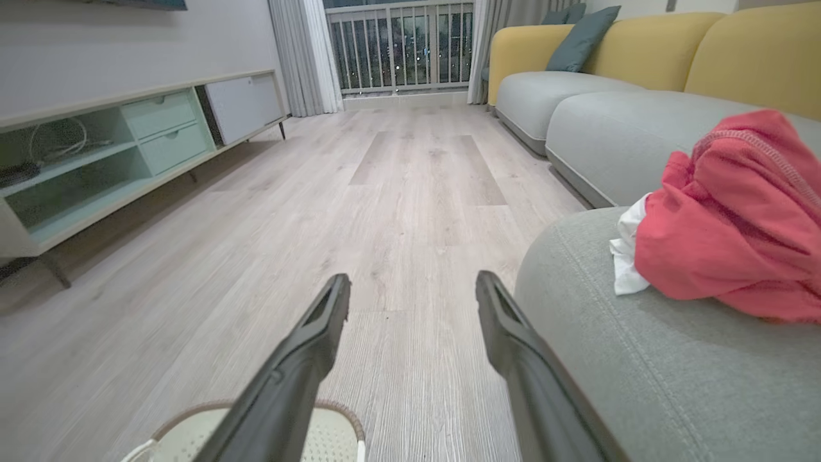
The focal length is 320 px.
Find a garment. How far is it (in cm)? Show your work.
Location: (728, 238)
Opposite edges: (727, 117), (727, 303)
Size in pixels = 303 - 117 = 186 px
Real size ≈ 15.0 cm
Depth = focal length * real size / size in pixels = 320 * 15.0 / 186 = 25.8 cm
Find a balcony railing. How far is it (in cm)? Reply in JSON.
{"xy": [403, 42], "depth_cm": 403.9}
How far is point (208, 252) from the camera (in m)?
1.182
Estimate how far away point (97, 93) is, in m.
1.437
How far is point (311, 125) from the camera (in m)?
3.365
